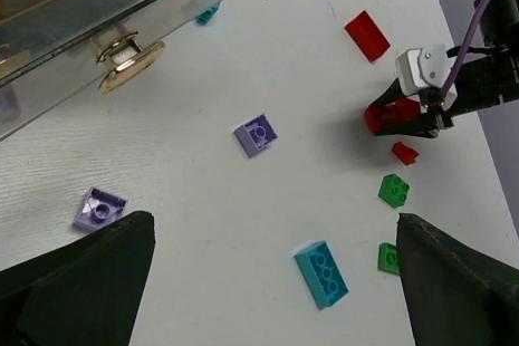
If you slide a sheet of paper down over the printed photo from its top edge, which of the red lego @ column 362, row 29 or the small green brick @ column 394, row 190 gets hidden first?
The red lego.
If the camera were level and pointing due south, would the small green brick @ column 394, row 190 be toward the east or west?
West.
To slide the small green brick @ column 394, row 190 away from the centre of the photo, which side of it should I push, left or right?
Left.
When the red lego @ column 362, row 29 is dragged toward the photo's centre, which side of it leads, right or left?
Left.
